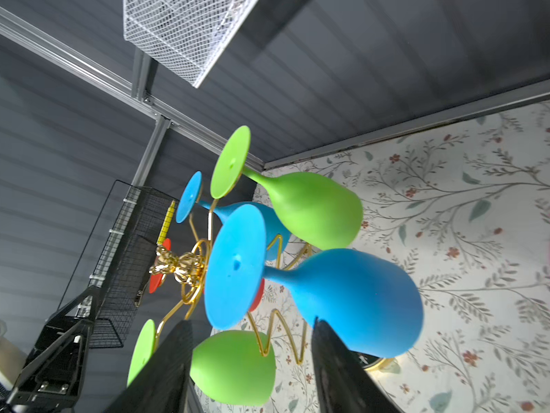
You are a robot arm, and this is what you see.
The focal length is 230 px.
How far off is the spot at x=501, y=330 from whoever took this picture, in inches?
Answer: 11.0
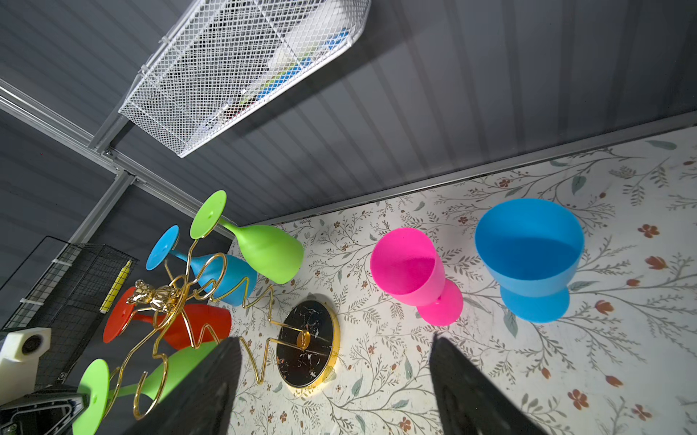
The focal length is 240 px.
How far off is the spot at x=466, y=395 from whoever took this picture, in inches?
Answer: 2.7
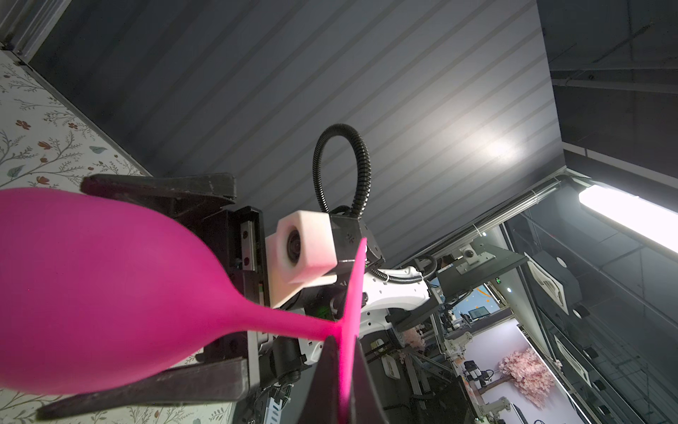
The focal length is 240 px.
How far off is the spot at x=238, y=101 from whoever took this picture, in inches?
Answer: 22.4
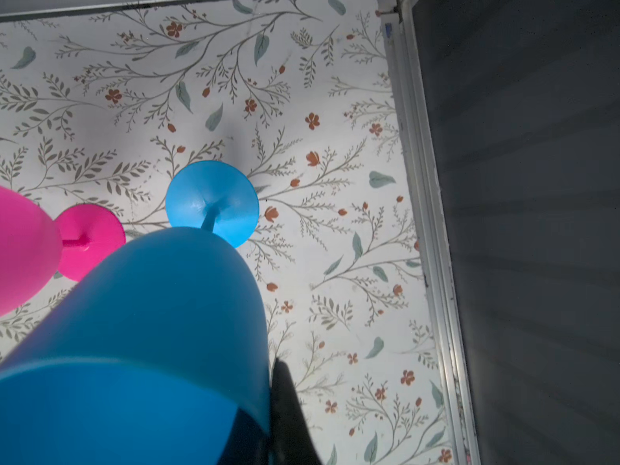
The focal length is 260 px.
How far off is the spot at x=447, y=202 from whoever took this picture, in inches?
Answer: 15.0
